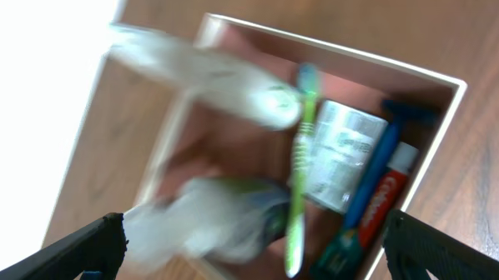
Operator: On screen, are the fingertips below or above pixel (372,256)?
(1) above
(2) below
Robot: (1) above
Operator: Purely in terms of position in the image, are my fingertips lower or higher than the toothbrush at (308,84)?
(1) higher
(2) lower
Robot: (2) lower
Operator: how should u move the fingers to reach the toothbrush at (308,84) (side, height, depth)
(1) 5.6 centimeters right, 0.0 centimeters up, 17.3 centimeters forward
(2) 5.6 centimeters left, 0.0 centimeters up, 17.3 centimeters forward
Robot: (1) 5.6 centimeters right, 0.0 centimeters up, 17.3 centimeters forward
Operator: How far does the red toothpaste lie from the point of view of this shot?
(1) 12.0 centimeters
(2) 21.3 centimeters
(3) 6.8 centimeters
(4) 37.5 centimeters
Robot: (2) 21.3 centimeters
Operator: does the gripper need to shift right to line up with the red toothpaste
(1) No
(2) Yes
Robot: (2) Yes
